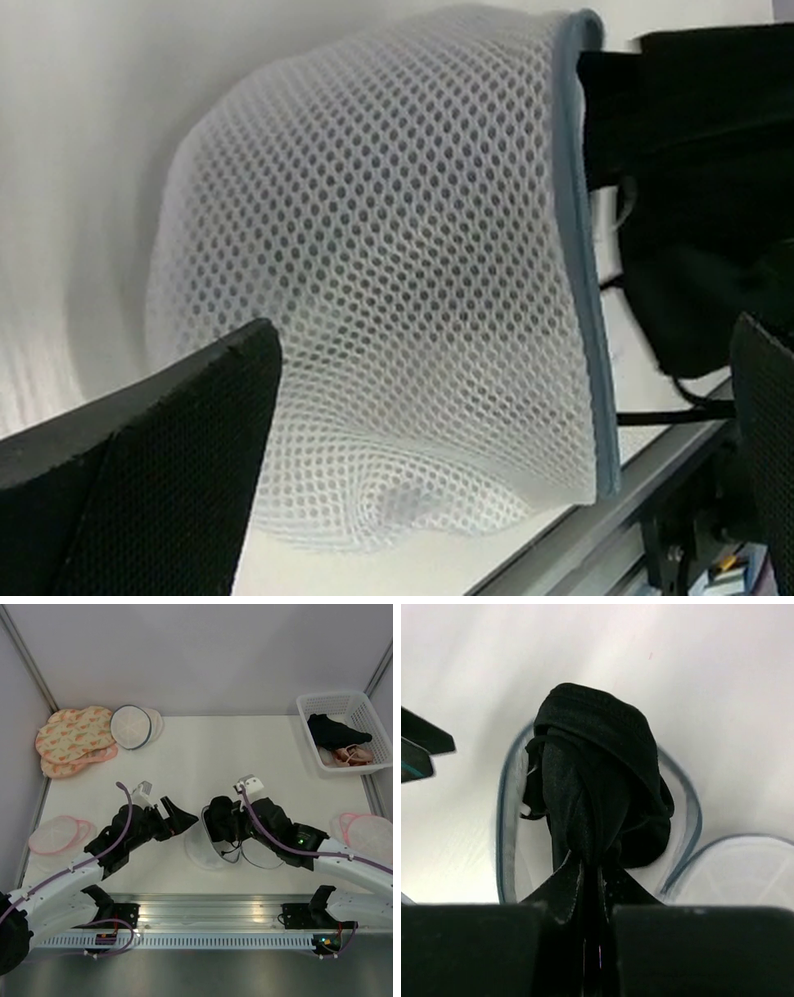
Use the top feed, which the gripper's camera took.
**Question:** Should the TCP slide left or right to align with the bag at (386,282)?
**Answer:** left

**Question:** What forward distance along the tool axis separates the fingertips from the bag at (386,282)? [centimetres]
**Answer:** approx. 3.7 centimeters

